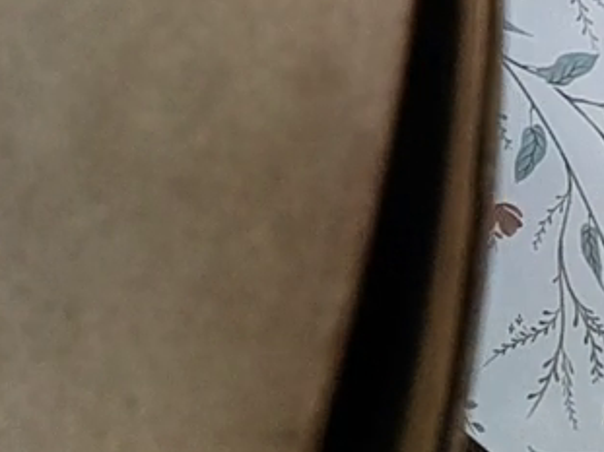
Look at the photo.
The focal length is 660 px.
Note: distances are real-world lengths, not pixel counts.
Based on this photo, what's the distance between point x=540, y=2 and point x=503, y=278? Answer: 111 millimeters
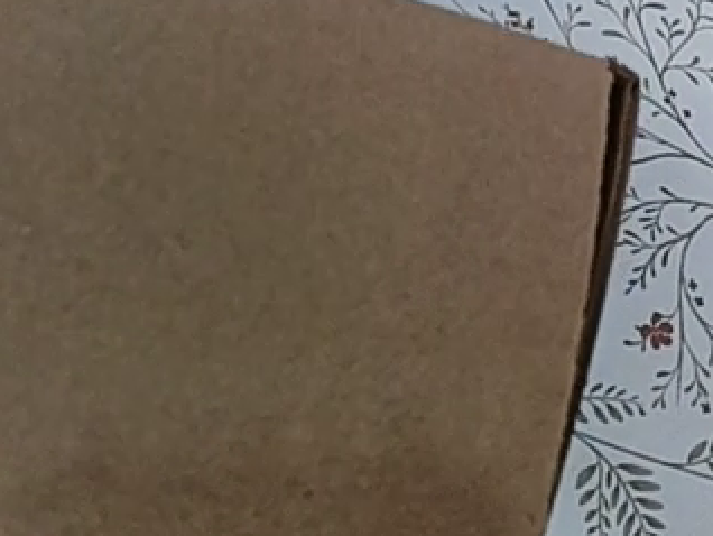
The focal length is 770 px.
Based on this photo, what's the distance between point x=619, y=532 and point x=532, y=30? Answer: 200 millimeters
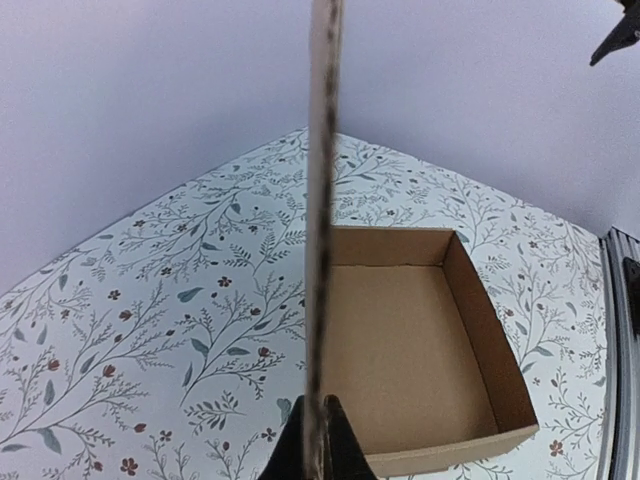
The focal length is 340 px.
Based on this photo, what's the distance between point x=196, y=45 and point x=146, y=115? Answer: 138 millimeters
